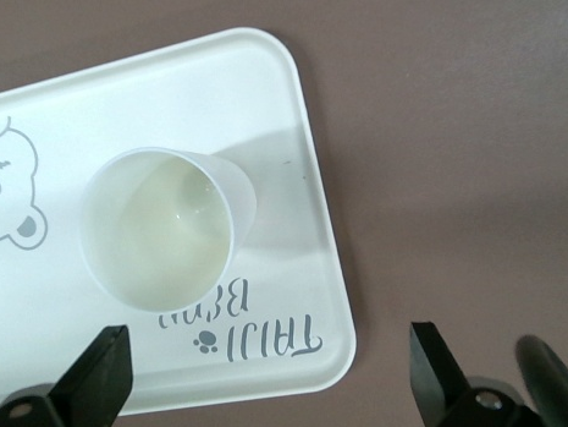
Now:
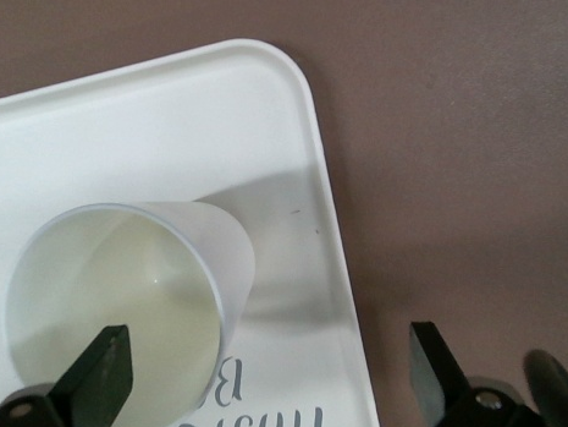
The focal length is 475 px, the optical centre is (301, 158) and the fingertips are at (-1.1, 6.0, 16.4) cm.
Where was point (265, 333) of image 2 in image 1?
[264, 257]
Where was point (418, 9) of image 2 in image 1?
[381, 0]
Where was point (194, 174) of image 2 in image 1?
[206, 134]
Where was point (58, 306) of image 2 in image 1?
[112, 228]
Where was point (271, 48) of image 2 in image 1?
[265, 34]
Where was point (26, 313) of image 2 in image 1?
[91, 234]
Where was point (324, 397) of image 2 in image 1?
[311, 306]
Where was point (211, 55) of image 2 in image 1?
[218, 41]
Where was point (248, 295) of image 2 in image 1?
[250, 227]
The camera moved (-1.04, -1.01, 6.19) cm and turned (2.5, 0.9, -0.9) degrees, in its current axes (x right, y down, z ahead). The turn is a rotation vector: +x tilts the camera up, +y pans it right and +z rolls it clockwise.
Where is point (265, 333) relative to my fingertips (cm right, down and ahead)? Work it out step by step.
Match in image 1: (264, 257)
Lens distortion: small
With the camera's turn undone = (264, 257) rotated by (-2.5, -0.9, 0.9) degrees = (254, 278)
Parallax in y = 278 - 333 = -55 px
Pixels from centre = 278 - 158 = 120 px
Depth = (focal length * move down - pixels from centre * move ahead) / parallax = (475 * (-1.01) - 120 * 6.19) / (-55) = (-479.75 - 742.8) / (-55) = -1222.55 / (-55) = 22.2 cm
Right of the camera = (x - centre x) * depth / focal length = (265 - 301) * 22.2 / 475 = -1.7 cm
Down from the camera = (y - centre y) * depth / focal length = (333 - 158) * 22.2 / 475 = 8.2 cm
Offset = (right, down, depth) - fingertips = (-1.7, 8.2, 22.2) - (-1.1, 6.0, 16.4) = (-0.6, 2.2, 5.8) cm
Would the fingertips close on that exact spot? no
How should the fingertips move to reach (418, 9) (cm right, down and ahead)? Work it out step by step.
Match in image 1: (381, 0)
Lens distortion: small
With the camera's turn undone = (381, 0) rotated by (-2.5, -0.9, 0.9) degrees = (375, 24)
Parallax in x = 375 - 418 = -43 px
Pixels from centre = 375 - 301 = 74 px
Depth = (focal length * move right - pixels from centre * move ahead) / parallax = (475 * (-1.04) - 74 * 6.19) / (-43) = (-494 - 458.06) / (-43) = -952.06 / (-43) = 22.1 cm
Right of the camera = (x - centre x) * depth / focal length = (418 - 301) * 22.1 / 475 = 5.4 cm
Down from the camera = (y - centre y) * depth / focal length = (9 - 158) * 22.1 / 475 = -6.9 cm
Offset = (right, down, depth) - fingertips = (5.4, -6.9, 22.1) - (-1.1, 6.0, 16.4) = (6.5, -12.9, 5.7) cm
Would the fingertips close on that exact spot? no
